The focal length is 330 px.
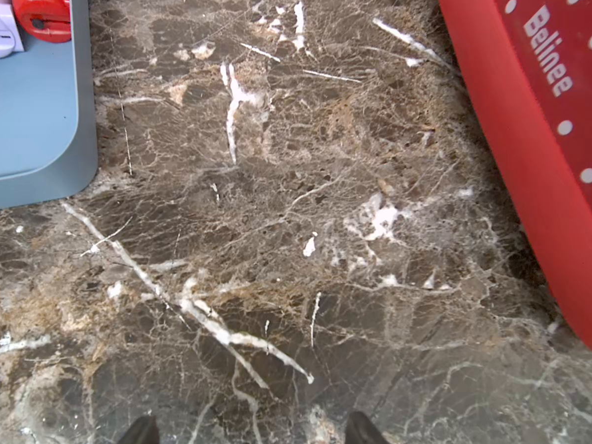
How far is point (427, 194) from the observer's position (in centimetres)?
22.0

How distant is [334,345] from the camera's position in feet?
0.60

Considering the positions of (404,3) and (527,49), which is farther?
(404,3)

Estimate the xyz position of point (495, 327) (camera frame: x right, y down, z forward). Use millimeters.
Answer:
(109, 55, 200)

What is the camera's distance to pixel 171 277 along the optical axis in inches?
7.12

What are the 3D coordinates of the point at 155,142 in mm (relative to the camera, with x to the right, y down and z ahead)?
(-90, -47, 205)

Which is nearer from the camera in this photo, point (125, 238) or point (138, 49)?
point (125, 238)

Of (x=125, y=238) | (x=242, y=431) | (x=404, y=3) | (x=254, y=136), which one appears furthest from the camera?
(x=404, y=3)

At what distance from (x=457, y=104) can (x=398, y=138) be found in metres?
0.05

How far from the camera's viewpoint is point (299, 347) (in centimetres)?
18.0

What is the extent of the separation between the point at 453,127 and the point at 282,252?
139mm

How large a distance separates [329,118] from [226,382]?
16.4 cm

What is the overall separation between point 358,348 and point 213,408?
0.272 ft

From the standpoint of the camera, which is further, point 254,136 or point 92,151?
point 254,136

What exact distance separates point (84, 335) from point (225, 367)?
3.09 inches

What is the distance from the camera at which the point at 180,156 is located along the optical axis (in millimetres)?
205

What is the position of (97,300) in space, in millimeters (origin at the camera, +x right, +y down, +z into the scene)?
(-111, 41, 171)

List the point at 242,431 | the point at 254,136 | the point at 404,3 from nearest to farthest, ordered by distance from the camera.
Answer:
the point at 242,431
the point at 254,136
the point at 404,3

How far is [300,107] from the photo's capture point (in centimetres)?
22.8

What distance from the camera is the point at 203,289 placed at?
18.1 centimetres

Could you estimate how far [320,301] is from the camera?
0.622ft

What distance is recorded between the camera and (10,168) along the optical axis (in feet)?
0.60

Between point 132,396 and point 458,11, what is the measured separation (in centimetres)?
28.5
